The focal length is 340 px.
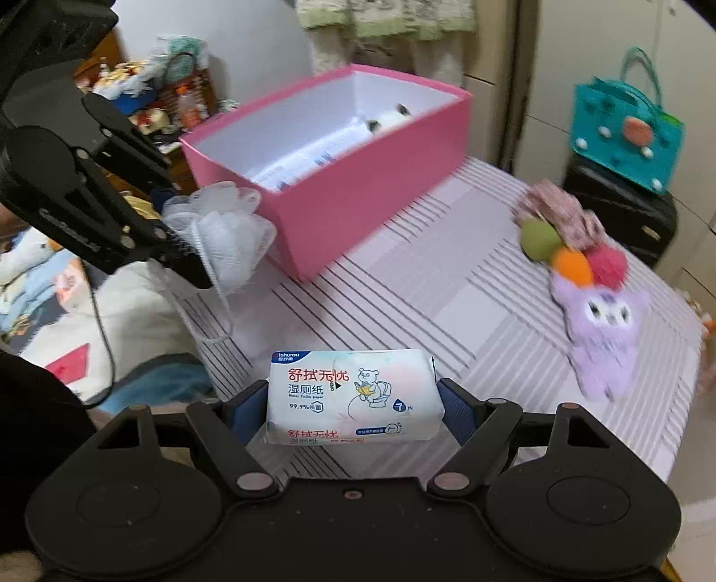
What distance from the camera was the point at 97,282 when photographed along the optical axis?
2.203ft

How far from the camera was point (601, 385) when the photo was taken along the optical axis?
0.668 feet

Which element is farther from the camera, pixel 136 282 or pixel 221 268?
pixel 136 282

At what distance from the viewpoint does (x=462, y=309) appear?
0.277 meters

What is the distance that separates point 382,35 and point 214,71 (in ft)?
2.482

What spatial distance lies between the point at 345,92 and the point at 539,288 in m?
0.383

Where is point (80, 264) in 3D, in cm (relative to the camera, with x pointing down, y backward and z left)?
(-11.7, -64.6, 70.7)

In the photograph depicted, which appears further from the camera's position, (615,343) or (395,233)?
(395,233)

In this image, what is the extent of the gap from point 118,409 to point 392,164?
0.588m

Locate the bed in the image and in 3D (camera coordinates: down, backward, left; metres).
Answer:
[448,314], at (0.004, -0.275, -0.081)

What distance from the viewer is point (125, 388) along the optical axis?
50.0cm

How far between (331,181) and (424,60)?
106.2cm

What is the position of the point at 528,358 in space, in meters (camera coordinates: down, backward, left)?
(0.040, -0.244, -0.144)

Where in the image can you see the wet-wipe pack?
[351,396]

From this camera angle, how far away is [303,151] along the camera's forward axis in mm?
437

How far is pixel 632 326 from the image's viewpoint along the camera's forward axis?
20.9 cm

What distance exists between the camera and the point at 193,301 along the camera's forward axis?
1.009ft

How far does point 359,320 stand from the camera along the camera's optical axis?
0.917 feet

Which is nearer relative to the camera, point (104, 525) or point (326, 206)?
point (104, 525)
